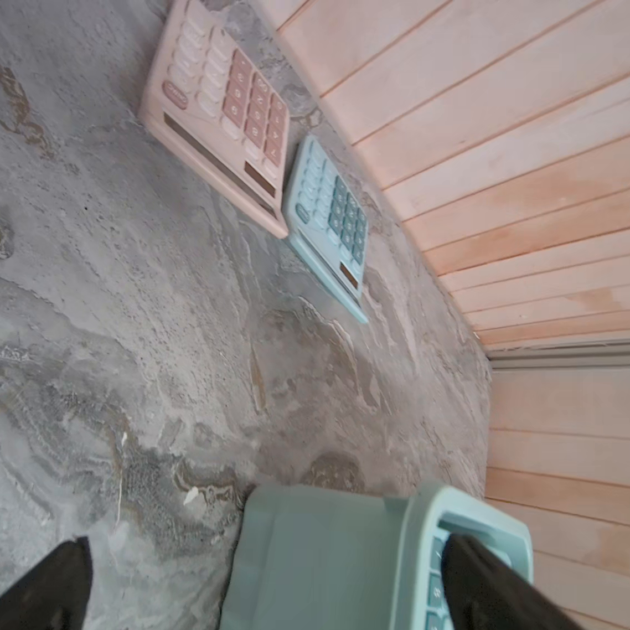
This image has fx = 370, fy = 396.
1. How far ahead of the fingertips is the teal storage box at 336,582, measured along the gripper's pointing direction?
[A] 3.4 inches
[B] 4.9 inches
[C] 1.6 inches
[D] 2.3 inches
[D]
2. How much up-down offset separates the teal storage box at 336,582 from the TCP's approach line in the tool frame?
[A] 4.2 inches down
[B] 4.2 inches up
[A]
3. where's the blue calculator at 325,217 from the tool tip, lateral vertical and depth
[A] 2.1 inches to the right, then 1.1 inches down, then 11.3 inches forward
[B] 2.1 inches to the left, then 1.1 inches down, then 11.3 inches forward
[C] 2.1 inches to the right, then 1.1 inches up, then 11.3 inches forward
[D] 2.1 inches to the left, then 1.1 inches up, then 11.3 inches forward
[C]
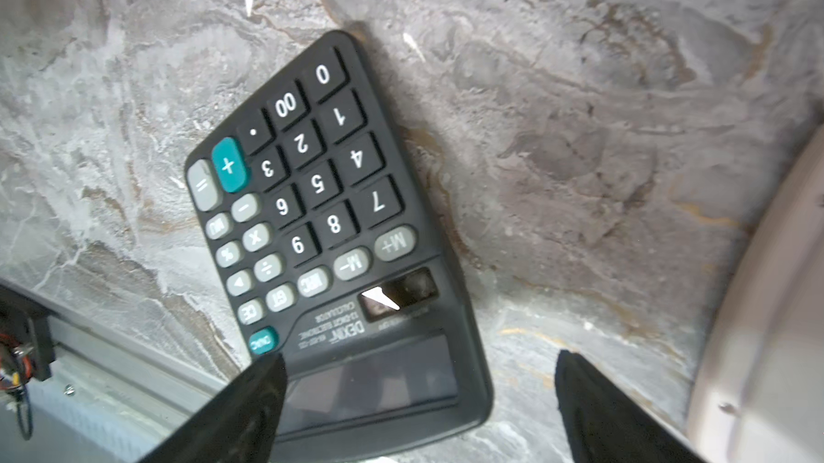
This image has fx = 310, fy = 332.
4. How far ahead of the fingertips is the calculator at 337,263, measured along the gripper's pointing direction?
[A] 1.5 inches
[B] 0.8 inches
[A]
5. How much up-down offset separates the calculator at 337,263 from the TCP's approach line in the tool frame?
0.3 inches up.
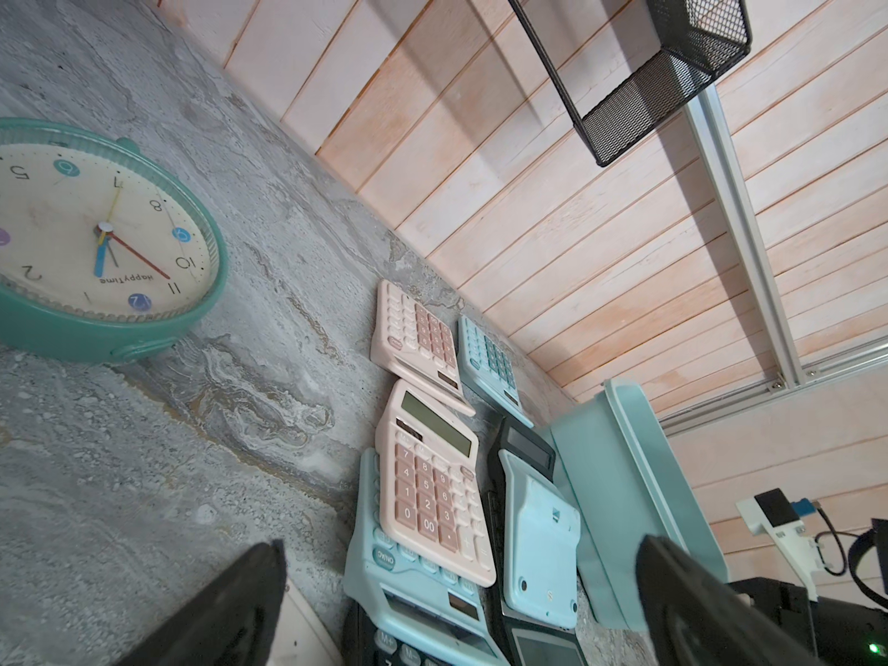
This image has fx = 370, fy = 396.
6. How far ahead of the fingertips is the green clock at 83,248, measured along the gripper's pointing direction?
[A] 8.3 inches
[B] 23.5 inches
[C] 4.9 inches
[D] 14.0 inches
[C]
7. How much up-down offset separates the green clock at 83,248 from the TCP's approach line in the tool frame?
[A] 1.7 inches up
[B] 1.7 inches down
[A]
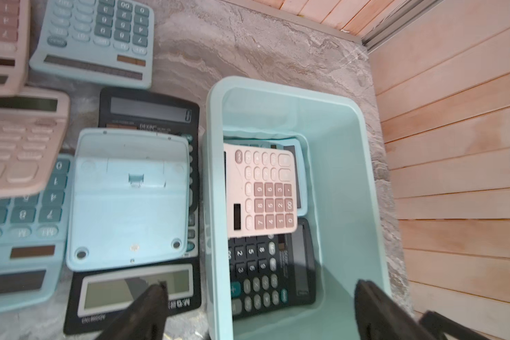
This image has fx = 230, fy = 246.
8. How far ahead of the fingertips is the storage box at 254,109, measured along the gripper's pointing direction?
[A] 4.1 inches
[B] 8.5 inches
[B]
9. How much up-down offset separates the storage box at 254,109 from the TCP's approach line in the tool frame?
0.4 inches up.
